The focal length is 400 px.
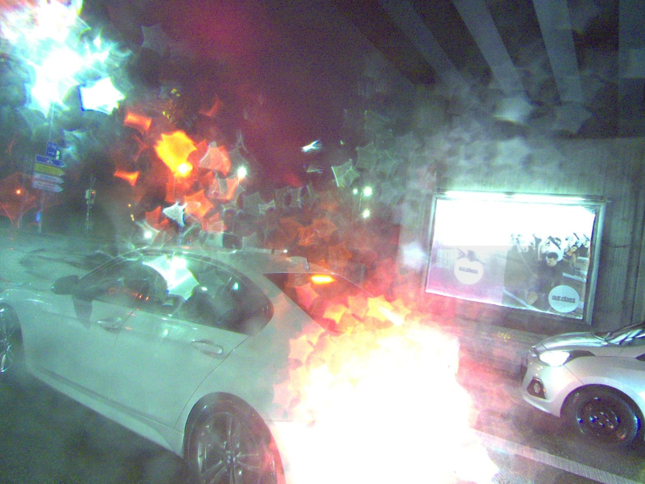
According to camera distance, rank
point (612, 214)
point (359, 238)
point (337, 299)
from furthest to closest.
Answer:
point (359, 238) > point (612, 214) > point (337, 299)

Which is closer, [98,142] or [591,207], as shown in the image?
[591,207]

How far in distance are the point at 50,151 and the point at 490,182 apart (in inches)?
1003

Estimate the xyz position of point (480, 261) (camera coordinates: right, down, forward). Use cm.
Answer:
(405, 50, 1030)

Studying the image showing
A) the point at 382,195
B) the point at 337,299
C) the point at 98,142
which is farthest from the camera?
the point at 98,142

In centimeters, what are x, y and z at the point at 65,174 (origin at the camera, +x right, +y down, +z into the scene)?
(-1633, -413, 2500)

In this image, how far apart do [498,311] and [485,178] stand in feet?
10.8

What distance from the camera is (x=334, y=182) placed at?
37.2 metres

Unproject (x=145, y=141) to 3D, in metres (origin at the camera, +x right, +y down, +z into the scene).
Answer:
(-29.59, -16.10, 66.34)

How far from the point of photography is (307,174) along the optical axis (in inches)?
1139

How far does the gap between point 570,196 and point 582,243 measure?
115 cm

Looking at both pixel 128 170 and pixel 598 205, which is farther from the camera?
pixel 128 170

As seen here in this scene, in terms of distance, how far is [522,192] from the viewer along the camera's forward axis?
10.1m

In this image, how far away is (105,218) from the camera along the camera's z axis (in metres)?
50.1

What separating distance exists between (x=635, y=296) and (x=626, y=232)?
1.36m

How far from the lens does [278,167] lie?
28.9 meters

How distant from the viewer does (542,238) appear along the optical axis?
9720 mm

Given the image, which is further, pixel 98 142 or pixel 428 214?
pixel 98 142

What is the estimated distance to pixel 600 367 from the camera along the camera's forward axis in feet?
13.1

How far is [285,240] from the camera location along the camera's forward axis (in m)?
78.7

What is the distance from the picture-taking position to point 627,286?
29.4 ft

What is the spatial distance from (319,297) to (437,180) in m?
8.94

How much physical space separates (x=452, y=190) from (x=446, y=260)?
179 centimetres
